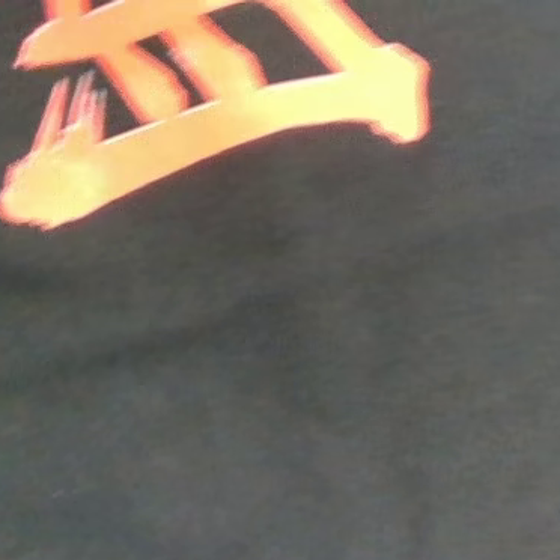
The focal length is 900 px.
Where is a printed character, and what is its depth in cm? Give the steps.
Pixel: (222, 106)
Endpoints: (44, 115), (429, 115)
Size in pixels = 429 - 44 = 385 px
True size ≈ 6.3 cm
Depth = focal length * true size / size in pixels = 900 * 6.3 / 385 = 14.7 cm
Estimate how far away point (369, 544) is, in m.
0.163
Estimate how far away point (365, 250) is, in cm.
15.5
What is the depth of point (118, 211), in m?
0.152
